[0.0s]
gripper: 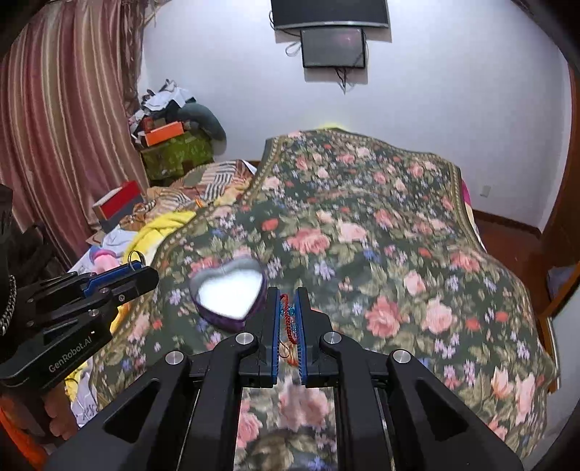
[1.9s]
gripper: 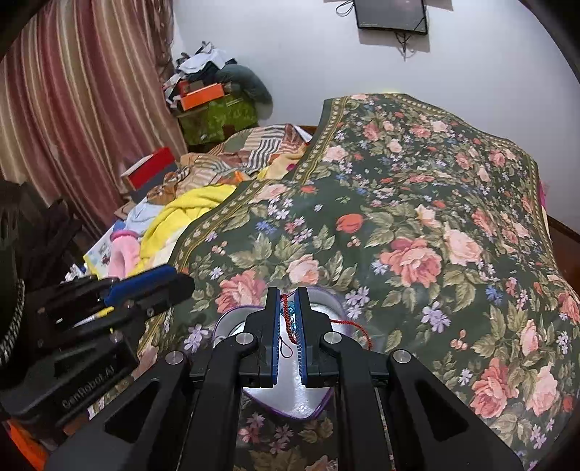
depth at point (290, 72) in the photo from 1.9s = 1.213 m
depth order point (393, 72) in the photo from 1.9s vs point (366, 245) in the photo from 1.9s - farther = point (393, 72) in the photo from 1.9s
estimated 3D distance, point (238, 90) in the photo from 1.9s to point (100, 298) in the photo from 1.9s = 1.602 m
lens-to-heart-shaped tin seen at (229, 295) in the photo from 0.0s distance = 0.266 m
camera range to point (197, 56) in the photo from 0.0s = 1.256 m
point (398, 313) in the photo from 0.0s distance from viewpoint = 0.246 m
